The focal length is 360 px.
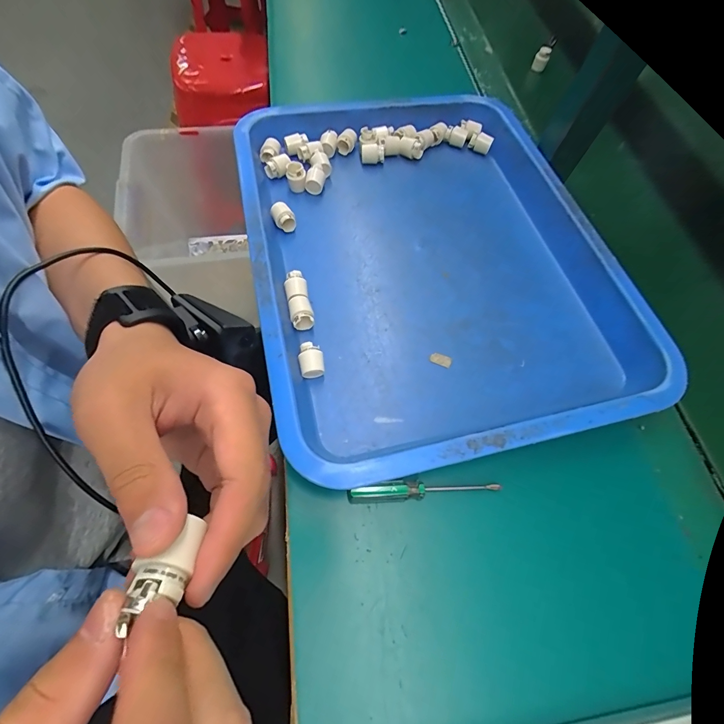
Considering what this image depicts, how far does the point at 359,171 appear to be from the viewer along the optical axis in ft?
1.426

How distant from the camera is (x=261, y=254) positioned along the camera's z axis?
321 millimetres

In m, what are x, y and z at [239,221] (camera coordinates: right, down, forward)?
(-0.415, -0.473, 1.202)

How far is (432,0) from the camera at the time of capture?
2.333 feet

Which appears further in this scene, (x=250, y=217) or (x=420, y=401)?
(x=250, y=217)

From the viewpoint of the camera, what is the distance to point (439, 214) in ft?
1.346

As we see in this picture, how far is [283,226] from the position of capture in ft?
1.223

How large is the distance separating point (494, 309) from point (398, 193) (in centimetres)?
18.9

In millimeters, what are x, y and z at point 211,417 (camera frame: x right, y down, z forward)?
(-62, 23, 147)

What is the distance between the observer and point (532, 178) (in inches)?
16.96

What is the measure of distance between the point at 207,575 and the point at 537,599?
25.4 centimetres

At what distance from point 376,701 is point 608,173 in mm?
774

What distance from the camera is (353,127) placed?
17.00 inches

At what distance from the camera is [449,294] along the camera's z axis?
353 millimetres

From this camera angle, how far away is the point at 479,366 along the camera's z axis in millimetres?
322

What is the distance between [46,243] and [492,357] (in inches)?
14.20

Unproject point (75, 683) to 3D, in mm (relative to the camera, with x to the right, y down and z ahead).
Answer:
(-79, 89, 98)

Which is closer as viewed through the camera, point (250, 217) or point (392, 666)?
point (392, 666)

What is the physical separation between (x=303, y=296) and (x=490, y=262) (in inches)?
7.79

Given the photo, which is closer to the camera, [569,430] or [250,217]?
[569,430]

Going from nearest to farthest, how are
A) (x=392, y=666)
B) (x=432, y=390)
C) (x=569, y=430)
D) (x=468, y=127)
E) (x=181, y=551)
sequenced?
(x=181, y=551) < (x=392, y=666) < (x=569, y=430) < (x=432, y=390) < (x=468, y=127)

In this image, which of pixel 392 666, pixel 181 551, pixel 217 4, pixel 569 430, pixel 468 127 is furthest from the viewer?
pixel 217 4

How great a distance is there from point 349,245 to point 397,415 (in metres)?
0.188
